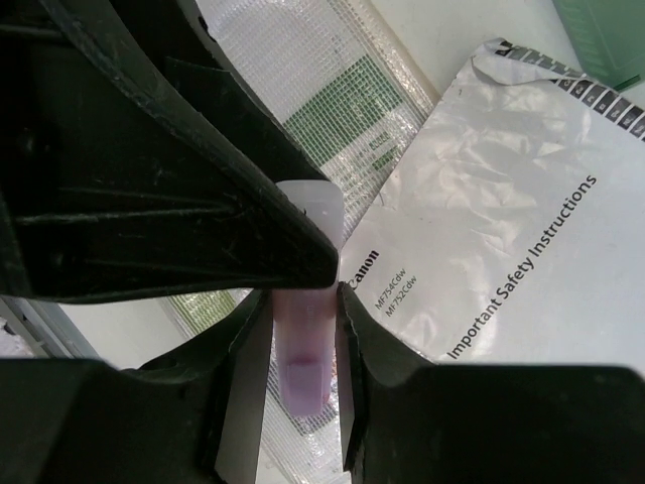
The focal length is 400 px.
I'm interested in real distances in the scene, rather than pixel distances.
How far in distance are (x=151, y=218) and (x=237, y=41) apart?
0.201 metres

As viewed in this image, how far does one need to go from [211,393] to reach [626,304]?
25.8 centimetres

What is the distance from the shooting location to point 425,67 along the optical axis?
9.56 inches

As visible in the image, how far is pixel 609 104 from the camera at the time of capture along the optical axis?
20.9 centimetres

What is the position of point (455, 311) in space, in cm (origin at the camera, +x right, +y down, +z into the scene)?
(8.2, 3.9, 24.5)

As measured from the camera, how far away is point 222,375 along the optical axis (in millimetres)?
71

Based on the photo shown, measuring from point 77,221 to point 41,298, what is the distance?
0.069 feet

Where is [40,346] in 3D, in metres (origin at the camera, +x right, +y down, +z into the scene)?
(-0.228, 0.080, 0.315)

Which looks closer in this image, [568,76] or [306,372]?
[306,372]

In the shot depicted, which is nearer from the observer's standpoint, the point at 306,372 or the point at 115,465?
the point at 115,465

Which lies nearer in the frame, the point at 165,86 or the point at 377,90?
the point at 165,86

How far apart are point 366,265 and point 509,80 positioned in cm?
13.1

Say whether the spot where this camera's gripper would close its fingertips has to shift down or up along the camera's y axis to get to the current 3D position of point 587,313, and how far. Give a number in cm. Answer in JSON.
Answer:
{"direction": "down", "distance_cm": 2.3}

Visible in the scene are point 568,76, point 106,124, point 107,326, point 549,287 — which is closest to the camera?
point 106,124

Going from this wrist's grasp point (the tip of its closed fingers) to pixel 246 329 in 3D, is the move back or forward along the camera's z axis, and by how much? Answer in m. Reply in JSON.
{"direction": "back", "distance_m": 0.052}

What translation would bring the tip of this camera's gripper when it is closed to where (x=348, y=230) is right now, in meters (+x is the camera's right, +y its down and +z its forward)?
(0.023, -0.028, 0.110)

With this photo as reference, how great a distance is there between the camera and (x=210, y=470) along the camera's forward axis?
0.228ft

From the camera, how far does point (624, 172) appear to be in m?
0.217

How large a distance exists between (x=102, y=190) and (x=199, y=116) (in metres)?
0.030

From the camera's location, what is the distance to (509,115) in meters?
0.219

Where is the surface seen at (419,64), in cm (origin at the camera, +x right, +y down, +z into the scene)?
(6.0, -11.4, 24.3)

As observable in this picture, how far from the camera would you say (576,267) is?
230mm

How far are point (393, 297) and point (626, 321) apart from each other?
0.137 metres

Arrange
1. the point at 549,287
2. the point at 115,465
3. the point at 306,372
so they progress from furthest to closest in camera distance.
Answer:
the point at 549,287 → the point at 306,372 → the point at 115,465

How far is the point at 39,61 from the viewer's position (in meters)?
0.081

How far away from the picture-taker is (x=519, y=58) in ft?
0.682

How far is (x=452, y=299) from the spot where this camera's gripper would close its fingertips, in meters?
0.129
